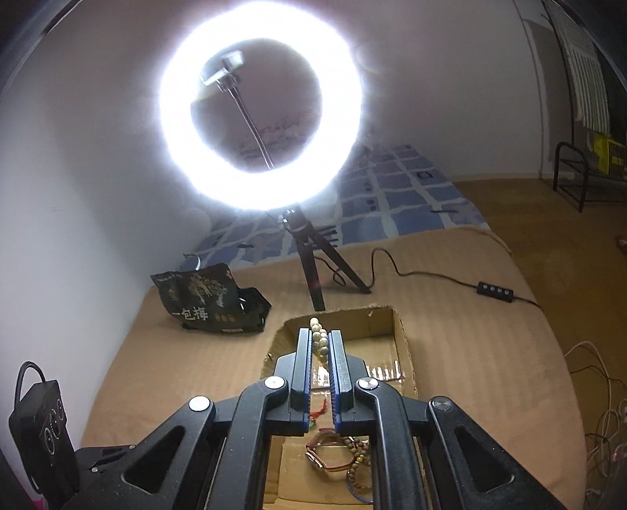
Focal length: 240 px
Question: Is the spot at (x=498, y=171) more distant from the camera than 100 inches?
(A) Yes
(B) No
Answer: B

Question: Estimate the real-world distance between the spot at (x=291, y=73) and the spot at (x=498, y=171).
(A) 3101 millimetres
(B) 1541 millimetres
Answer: B

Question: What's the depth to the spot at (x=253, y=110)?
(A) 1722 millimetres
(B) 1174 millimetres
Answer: B

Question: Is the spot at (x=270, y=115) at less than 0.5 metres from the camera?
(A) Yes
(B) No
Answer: B

